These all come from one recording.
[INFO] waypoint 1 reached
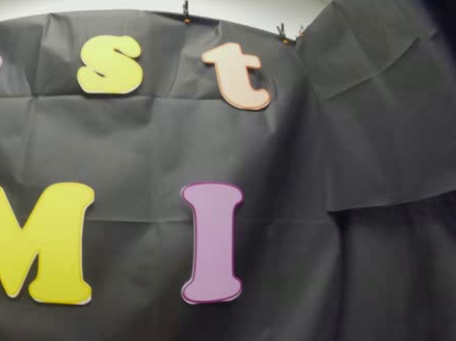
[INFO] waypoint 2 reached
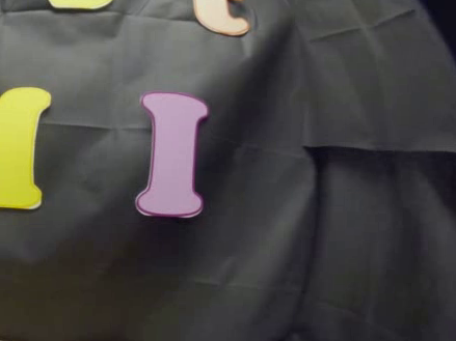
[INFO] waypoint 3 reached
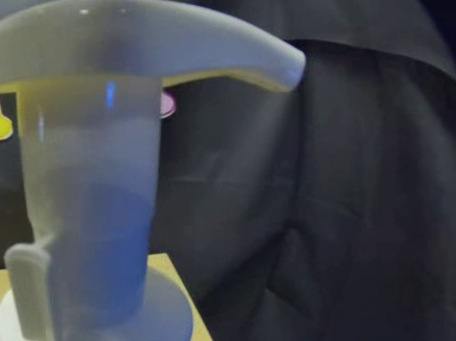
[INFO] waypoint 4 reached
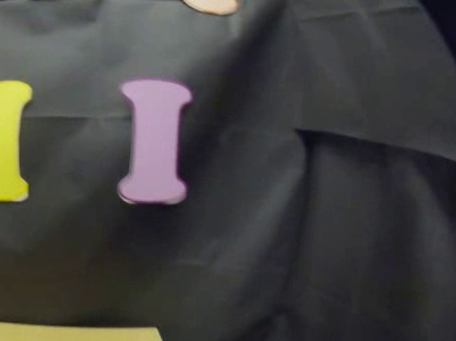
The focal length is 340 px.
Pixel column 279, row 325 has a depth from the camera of 96.3 cm.
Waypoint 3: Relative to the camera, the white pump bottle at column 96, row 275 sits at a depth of 5.4 cm.
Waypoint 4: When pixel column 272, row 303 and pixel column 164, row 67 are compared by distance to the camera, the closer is pixel column 164, row 67.
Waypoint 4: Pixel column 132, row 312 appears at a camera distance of 80.4 cm.
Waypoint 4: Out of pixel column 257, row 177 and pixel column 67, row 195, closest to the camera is pixel column 67, row 195.
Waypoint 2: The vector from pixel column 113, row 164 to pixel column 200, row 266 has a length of 35.2 cm.
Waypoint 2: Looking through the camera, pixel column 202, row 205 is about 82.8 cm away.
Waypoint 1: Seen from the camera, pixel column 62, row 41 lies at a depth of 91.0 cm.
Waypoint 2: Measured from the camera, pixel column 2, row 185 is 66.3 cm away.
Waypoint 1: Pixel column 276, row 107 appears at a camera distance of 102.7 cm.
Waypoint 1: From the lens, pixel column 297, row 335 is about 81.9 cm away.
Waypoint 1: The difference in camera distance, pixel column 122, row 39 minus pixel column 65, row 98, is 13.0 cm.
